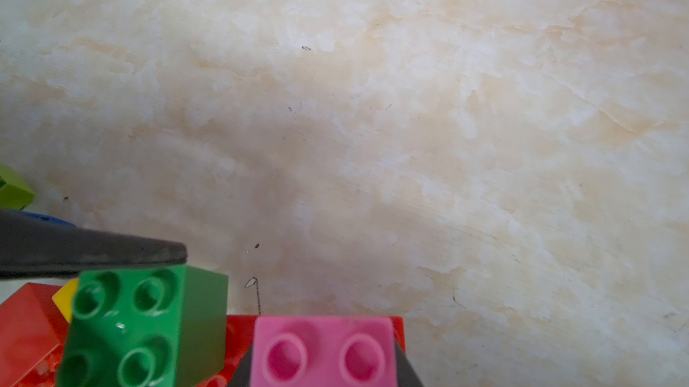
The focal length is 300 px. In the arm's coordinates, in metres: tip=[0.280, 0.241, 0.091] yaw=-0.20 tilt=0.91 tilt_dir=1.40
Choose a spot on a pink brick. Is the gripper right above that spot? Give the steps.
Pink brick: at (324, 376)
Spot straight below the gripper: (325, 350)
Offset right in the picture ≈ 0.002 m
Offset up in the picture ≈ -0.003 m
Picture right, in the arm's axes = (cos(yaw), sin(yaw)) = (cos(-0.20), sin(-0.20)) = (0.980, -0.199)
Picture up, in the arm's axes = (-sin(yaw), cos(yaw)) = (0.199, 0.980)
Move = offset right * picture right + offset up * picture up = 0.002 * (0.980, -0.199) + (-0.003) * (0.199, 0.980) = (0.001, -0.003) m
Goal = tip + move = (0.280, 0.241) + (0.001, -0.003) = (0.281, 0.238) m
Length of the move = sqrt(0.001^2 + (-0.003)^2) = 0.003 m
Lined up (within 0.02 m)? 0.003 < 0.02, so yes
